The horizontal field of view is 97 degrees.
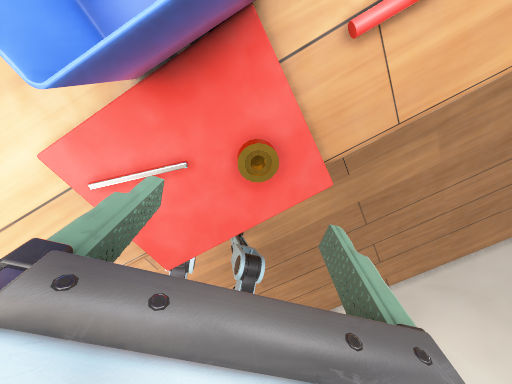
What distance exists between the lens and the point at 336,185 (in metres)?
1.177

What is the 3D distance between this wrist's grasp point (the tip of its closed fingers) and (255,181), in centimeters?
12.1

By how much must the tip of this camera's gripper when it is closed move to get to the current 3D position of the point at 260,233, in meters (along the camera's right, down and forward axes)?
(0.031, 0.218, 1.130)

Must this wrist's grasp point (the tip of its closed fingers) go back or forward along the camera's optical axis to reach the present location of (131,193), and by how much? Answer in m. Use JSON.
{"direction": "back", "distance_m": 0.038}

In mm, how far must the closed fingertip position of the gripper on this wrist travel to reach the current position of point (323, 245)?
56

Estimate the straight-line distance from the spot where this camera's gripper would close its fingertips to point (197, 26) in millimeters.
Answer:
151

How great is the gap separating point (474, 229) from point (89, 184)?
1954mm

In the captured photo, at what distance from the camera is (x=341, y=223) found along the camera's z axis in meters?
1.301

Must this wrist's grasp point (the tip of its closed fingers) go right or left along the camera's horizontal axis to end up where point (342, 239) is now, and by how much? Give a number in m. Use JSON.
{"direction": "right", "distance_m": 0.059}

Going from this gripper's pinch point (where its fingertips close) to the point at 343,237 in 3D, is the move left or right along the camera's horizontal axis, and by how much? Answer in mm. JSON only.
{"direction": "right", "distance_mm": 60}

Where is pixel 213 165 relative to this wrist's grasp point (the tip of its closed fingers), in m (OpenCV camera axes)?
(-0.045, -0.047, 0.123)

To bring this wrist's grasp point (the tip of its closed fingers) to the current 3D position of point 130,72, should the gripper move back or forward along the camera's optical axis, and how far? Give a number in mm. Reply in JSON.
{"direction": "forward", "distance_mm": 37}

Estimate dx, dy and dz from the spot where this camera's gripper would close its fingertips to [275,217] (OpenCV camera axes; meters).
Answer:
(0.112, 0.123, 1.087)

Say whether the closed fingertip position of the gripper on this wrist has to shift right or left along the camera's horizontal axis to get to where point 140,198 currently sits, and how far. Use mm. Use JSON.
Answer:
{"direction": "left", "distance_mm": 51}

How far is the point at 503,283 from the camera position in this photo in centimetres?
132.6

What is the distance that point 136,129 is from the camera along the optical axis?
247 millimetres

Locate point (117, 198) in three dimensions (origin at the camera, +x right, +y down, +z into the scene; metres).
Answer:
(-0.065, 0.003, 0.106)

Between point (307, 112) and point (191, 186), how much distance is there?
0.165 m

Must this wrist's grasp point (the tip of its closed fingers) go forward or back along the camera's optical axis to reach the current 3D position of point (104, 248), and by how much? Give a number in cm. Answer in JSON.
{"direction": "back", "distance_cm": 6.5}

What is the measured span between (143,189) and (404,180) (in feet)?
4.496
